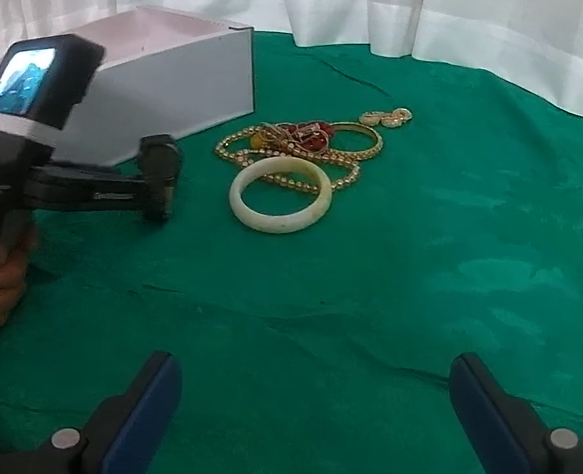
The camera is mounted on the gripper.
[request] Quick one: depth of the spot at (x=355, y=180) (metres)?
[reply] 0.322 meters.
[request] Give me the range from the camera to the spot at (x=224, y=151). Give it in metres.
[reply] 0.355 meters.
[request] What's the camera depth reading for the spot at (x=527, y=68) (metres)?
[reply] 0.497 meters.
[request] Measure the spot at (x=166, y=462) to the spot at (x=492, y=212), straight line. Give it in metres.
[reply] 0.281 meters.
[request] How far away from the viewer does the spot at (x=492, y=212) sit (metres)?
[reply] 0.288 meters.
